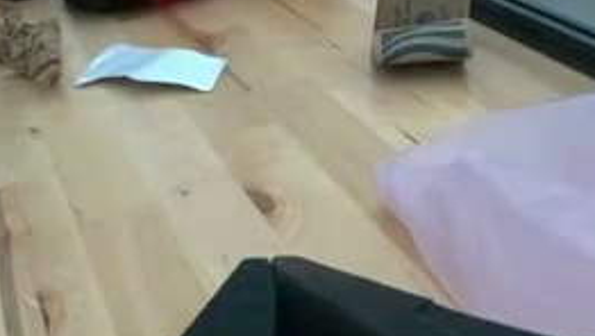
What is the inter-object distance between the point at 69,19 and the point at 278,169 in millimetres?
311

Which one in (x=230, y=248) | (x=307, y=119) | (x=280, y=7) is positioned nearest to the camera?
(x=230, y=248)

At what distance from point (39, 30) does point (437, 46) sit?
0.30 metres

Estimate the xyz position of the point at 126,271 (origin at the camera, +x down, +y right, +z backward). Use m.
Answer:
(0.050, -0.083, -0.345)

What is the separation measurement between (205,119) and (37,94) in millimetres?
135

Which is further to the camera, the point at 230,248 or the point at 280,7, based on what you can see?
the point at 280,7

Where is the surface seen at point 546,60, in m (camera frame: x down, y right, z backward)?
(-0.070, 0.157, -0.496)

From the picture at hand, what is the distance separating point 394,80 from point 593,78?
11.7 centimetres

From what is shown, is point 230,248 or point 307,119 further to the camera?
point 307,119

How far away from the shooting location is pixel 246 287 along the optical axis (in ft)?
0.31

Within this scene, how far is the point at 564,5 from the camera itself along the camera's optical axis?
2.58 meters

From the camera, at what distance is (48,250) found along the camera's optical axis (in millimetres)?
359

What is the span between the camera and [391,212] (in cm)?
37.2

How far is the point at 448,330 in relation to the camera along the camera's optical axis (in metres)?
0.07

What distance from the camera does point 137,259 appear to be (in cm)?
35.1

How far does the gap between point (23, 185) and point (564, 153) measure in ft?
0.93

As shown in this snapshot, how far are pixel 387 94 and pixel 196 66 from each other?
0.14 m

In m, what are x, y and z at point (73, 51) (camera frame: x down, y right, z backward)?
(-0.093, -0.178, -0.563)

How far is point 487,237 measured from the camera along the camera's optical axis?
0.31 meters

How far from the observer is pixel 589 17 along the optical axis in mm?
2477

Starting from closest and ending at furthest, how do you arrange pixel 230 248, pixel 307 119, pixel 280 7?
pixel 230 248
pixel 307 119
pixel 280 7

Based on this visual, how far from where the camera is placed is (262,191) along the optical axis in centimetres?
39.2
